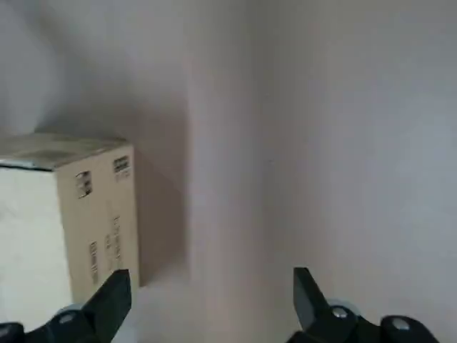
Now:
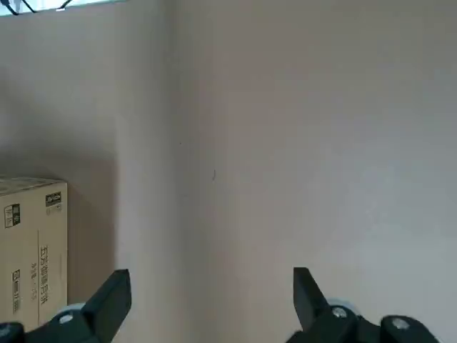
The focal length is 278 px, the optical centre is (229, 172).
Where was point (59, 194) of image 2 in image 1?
[126, 158]
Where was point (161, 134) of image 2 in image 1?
[241, 86]
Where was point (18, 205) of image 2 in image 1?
[88, 172]
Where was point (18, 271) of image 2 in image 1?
[94, 243]
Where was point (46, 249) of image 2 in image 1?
[117, 218]
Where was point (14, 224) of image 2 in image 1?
[86, 193]
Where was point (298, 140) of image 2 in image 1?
[427, 90]
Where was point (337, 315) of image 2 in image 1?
on the gripper
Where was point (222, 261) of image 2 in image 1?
[310, 238]
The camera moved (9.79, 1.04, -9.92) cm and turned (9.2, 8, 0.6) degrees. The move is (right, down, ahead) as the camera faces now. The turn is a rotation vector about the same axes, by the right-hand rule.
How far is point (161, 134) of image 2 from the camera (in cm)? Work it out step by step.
In image 1: (241, 86)
Lens distortion: small
Corrected for the turn = (241, 86) rotated by (-9.2, -8, -0.6) degrees = (202, 133)
Parallax in x = 202 − 161 = 41 px
Pixels from centre = 202 − 229 = -27 px
Depth = (focal length × move right − pixels from centre × move ahead) ÷ parallax = (278 × 9.79 − (-27) × (-9.92)) ÷ 41 = (2721.62 − 267.84) ÷ 41 = 2453.78 ÷ 41 = 59.8 cm
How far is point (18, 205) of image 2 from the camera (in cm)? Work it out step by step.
In image 1: (88, 172)
Lens distortion: small
Corrected for the turn = (88, 172) rotated by (-9.2, -8, -0.6) degrees = (33, 221)
Parallax in y = 221 − 205 = 16 px
Pixels from centre = 221 − 172 = 49 px
Depth = (focal length × move down − pixels from centre × move ahead) ÷ parallax = (278 × 1.04 − 49 × (-9.92)) ÷ 16 = (289.12 − (-486.08)) ÷ 16 = 775.2 ÷ 16 = 48.5 cm
